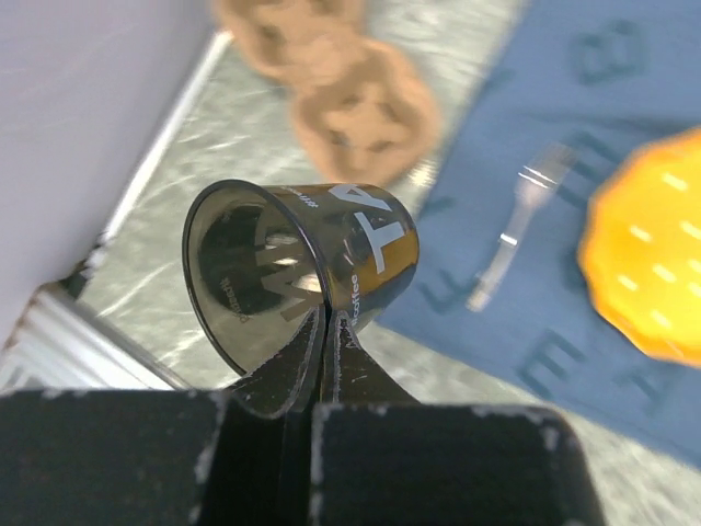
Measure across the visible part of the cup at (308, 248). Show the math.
Actual size ≈ 11.1 cm
Endpoints: (188, 294), (406, 211)
Size in pixels = √((406 − 188)² + (294 − 211)²) = 233 px
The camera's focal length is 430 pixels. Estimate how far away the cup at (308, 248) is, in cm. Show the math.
Distance = focal length × actual size ÷ size in pixels = 430 × 11.1 ÷ 233 = 20.5 cm
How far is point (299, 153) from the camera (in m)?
0.411
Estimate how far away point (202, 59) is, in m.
0.423
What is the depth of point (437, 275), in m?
0.402
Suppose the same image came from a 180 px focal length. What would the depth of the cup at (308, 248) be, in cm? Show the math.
Distance = focal length × actual size ÷ size in pixels = 180 × 11.1 ÷ 233 = 8.6 cm
